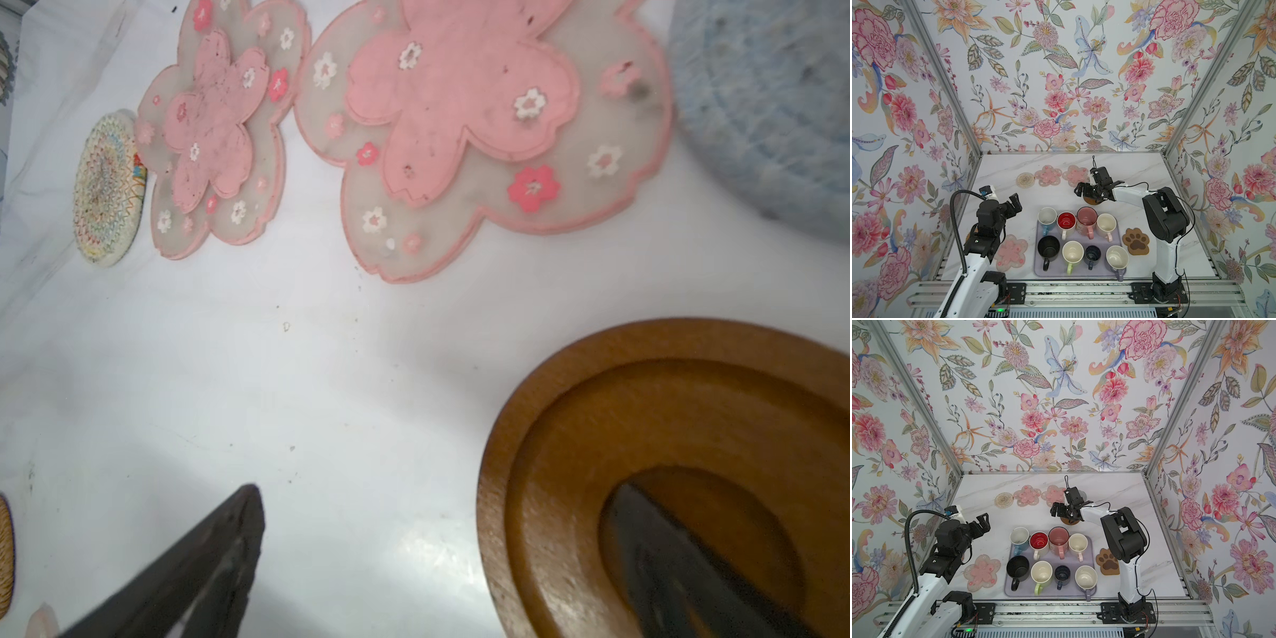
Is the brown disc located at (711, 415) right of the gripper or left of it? right
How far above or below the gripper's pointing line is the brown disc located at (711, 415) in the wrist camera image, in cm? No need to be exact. up 3cm
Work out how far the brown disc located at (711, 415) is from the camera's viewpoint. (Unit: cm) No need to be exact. about 9cm
